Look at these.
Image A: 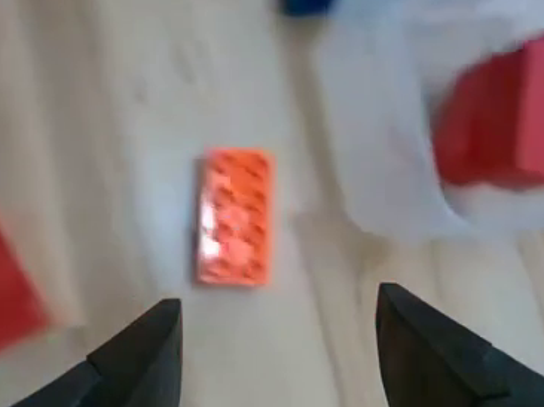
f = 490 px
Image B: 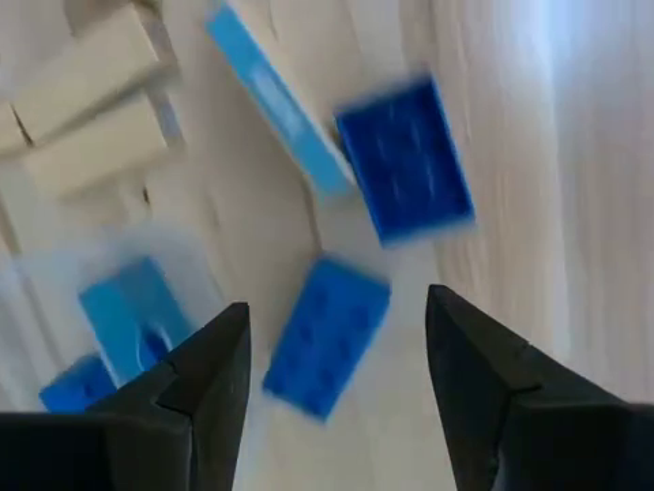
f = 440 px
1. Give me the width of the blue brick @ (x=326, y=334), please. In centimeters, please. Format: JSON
{"result_cm": 3.3}
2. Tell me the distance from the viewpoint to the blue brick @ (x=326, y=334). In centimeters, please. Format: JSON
{"result_cm": 17.8}
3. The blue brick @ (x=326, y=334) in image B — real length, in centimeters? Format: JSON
{"result_cm": 6.5}
